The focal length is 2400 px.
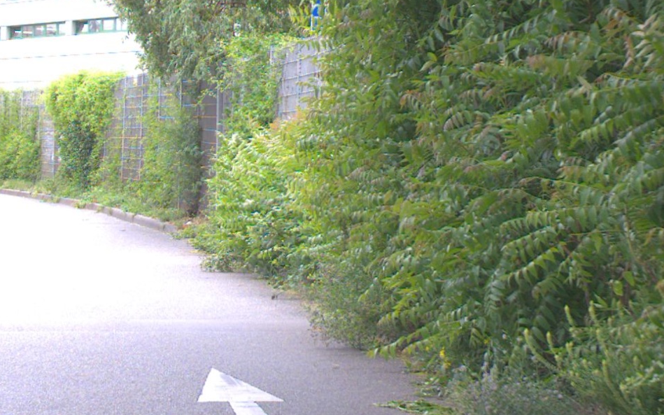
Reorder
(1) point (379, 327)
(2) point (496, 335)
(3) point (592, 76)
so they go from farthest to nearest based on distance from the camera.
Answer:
(1) point (379, 327), (2) point (496, 335), (3) point (592, 76)

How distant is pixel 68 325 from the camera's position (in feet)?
65.7

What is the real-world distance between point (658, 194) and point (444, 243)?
352 centimetres

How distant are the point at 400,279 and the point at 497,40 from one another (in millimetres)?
3191

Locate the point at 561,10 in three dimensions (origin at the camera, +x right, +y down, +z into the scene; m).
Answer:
(1.08, -0.92, 11.38)

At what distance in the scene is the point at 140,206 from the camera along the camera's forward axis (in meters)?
45.6

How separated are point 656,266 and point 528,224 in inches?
76.7

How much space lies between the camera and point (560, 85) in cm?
1078

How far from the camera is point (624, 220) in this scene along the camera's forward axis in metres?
9.67

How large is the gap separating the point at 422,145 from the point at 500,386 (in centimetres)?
186

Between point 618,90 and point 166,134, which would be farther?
point 166,134

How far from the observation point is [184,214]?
4232 cm

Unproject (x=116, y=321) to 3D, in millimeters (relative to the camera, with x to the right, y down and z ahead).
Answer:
(-1825, 960, 20263)

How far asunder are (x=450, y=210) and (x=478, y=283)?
1507mm

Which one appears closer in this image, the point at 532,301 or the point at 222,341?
the point at 532,301

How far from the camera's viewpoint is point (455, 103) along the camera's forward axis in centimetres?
1387

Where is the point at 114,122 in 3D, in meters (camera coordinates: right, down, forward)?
(-4.62, -1.78, 50.85)

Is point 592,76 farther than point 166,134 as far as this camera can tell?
No

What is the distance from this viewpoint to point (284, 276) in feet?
83.4

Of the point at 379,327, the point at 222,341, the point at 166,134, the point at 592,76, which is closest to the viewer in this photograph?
the point at 592,76

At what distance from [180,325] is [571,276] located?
349 inches

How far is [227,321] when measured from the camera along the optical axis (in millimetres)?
20472

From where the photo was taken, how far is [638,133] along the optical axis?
31.9 ft
